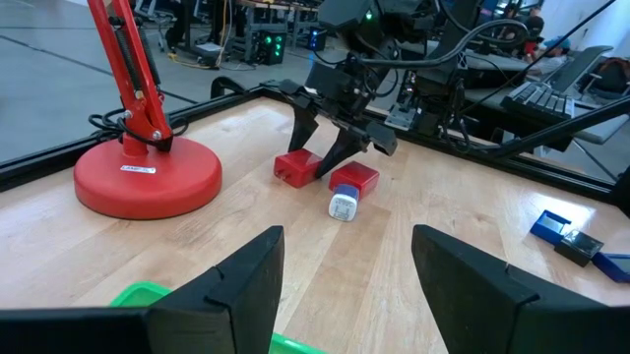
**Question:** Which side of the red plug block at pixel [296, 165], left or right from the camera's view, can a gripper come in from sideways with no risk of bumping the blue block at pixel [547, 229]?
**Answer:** left

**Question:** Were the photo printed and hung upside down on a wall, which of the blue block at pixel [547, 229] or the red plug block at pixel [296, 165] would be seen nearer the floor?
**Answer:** the red plug block

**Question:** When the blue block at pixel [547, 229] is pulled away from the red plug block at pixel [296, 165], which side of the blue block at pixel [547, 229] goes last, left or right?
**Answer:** left

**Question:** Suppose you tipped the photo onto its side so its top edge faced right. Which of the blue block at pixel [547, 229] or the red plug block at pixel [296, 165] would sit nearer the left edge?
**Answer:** the blue block

